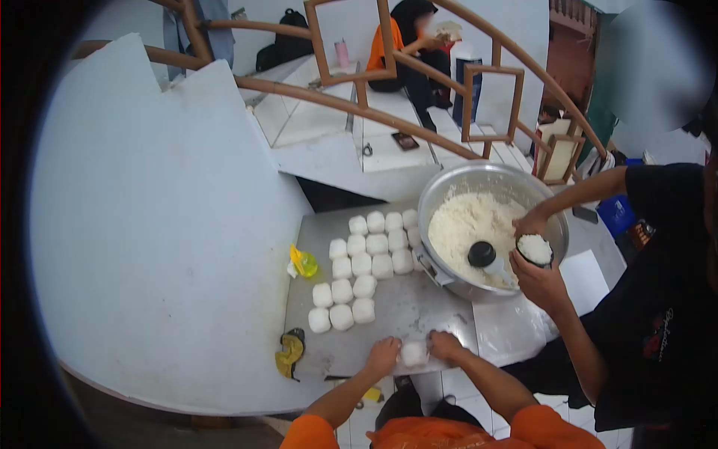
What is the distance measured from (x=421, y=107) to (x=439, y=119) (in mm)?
165

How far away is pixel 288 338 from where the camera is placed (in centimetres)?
67.9

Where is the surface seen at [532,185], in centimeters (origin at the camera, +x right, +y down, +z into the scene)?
(51.6, -13.1, 67.4)

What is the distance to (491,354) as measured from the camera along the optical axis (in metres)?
0.587

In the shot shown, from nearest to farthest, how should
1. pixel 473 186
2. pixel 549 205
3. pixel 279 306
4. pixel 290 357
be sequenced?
pixel 549 205 → pixel 290 357 → pixel 279 306 → pixel 473 186

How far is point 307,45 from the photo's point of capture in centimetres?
88.0

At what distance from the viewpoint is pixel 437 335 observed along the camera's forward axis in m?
0.587

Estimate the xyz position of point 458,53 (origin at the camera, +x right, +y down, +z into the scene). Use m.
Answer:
(0.544, -1.242, 1.286)

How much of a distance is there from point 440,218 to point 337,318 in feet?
1.581

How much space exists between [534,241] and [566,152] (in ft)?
3.013

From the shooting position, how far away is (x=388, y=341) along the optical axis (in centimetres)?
60.4

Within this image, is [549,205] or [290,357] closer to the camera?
[549,205]

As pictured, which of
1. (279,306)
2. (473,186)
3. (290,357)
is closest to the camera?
(290,357)

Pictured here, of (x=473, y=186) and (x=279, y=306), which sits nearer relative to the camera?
(x=279, y=306)

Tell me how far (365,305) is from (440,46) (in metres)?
1.557

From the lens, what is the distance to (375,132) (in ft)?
3.540

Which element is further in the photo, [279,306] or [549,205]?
[279,306]

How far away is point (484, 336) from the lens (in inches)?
24.54

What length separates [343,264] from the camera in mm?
836

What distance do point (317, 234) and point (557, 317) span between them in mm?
887

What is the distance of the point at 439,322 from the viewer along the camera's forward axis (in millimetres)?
691

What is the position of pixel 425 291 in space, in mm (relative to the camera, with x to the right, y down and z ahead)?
(141, 240, 770)

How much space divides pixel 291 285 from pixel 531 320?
90.1cm
